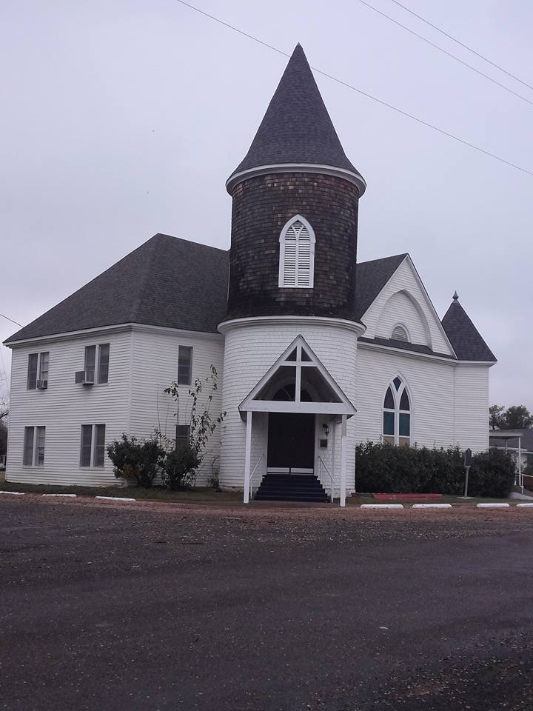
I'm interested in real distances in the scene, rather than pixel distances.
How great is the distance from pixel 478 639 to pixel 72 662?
11.7 feet

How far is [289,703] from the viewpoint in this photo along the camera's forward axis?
18.1 ft

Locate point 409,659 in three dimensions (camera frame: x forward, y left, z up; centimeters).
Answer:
(668, -114, -242)

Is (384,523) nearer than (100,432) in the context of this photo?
Yes

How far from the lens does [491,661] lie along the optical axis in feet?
22.4

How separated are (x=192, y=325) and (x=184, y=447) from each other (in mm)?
5101

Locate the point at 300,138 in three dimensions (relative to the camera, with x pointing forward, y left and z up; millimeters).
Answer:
(28594, -1151, 7422)

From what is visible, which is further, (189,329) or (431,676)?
(189,329)

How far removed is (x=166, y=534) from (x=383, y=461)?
16791 mm

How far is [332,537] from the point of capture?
14625mm

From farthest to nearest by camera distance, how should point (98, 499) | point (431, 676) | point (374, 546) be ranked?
point (98, 499) → point (374, 546) → point (431, 676)

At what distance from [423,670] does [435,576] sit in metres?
4.36

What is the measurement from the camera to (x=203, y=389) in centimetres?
3120

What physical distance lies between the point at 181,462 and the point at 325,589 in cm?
1890

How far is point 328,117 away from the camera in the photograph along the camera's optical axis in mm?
30141

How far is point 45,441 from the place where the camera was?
107 feet

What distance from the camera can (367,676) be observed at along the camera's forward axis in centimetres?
617

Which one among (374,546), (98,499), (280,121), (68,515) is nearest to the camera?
(374,546)

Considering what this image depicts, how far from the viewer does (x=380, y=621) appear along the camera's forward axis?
7957 mm

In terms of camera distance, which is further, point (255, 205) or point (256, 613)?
point (255, 205)

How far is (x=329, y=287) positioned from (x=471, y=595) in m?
19.0

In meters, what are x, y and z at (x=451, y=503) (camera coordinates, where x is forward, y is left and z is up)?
(27.67, -6.11, -4.88)

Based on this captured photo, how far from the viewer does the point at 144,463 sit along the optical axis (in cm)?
2816
